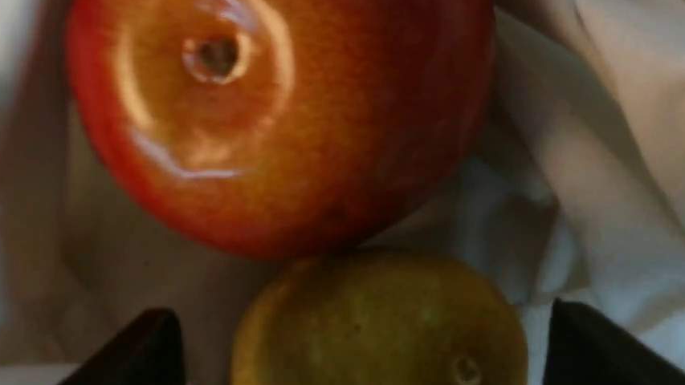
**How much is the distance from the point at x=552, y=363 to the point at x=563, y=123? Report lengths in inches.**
Around 2.3 inches

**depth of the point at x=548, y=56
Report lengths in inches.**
Around 6.0 inches

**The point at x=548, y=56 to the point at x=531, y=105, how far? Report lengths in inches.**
Around 0.4 inches

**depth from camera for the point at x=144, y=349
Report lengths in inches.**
Around 3.9 inches

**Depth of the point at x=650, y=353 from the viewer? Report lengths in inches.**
Around 3.8 inches

